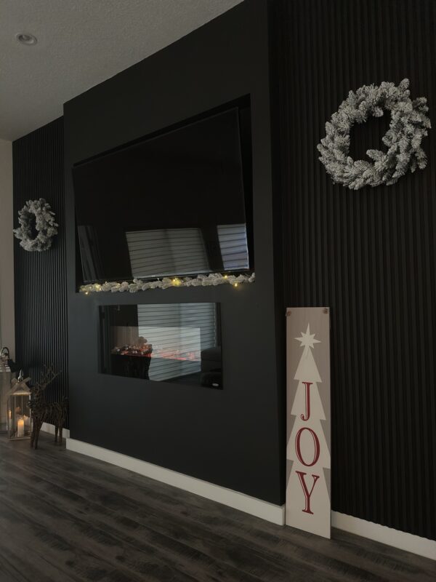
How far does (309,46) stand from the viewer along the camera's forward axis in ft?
8.08

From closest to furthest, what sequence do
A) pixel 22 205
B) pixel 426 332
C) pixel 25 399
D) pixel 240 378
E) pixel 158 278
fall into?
pixel 426 332, pixel 240 378, pixel 158 278, pixel 25 399, pixel 22 205

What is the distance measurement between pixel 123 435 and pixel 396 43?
301 cm

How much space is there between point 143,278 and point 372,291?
164 centimetres

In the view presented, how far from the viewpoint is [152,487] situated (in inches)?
115

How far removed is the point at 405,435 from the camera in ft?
6.95

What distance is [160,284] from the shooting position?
309 centimetres

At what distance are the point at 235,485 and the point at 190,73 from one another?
2603mm

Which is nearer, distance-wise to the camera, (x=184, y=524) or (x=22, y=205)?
(x=184, y=524)

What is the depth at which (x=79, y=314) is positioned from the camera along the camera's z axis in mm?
3760

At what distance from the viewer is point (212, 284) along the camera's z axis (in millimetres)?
2768

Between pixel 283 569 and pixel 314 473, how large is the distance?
19.8 inches

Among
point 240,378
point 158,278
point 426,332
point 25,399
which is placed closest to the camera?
point 426,332

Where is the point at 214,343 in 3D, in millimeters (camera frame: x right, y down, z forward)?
(-20, 328, 2773)

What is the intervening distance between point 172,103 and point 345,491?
2.61 m

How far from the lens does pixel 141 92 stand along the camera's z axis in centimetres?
326

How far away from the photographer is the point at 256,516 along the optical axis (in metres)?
2.50

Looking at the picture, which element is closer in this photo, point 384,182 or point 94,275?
point 384,182

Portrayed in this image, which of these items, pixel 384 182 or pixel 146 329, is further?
pixel 146 329

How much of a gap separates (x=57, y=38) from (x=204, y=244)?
1.73 meters

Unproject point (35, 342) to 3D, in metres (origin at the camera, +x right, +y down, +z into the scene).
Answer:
(-1.87, 0.53, 4.57)

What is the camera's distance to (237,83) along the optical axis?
2660mm

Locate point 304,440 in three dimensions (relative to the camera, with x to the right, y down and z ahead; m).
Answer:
(0.46, 0.80, 2.39)
